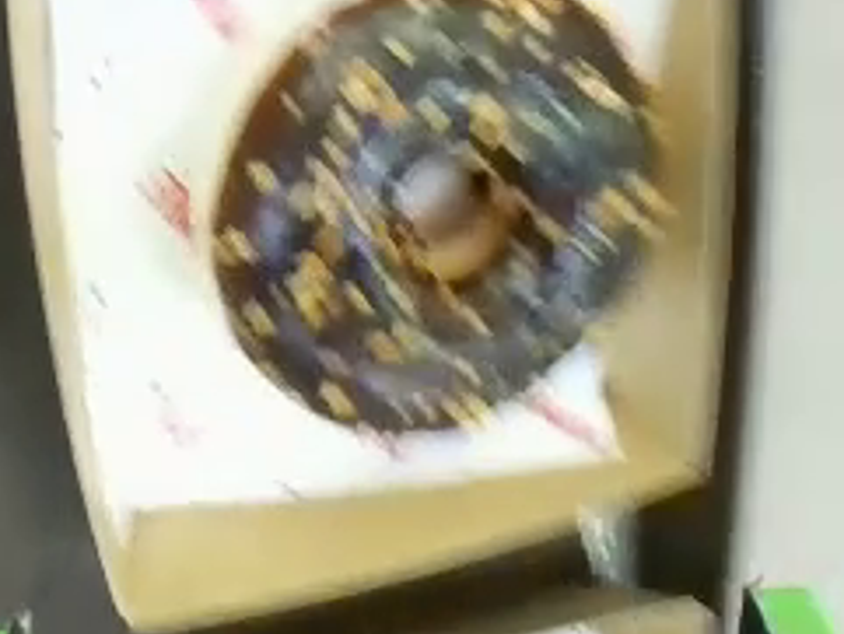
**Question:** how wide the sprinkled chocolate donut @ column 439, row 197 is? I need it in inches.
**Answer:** 3.5

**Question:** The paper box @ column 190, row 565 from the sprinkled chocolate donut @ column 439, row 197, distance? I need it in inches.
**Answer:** 3.5

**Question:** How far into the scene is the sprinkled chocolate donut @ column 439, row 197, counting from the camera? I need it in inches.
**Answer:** 9.0

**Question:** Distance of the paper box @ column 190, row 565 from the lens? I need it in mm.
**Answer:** 246

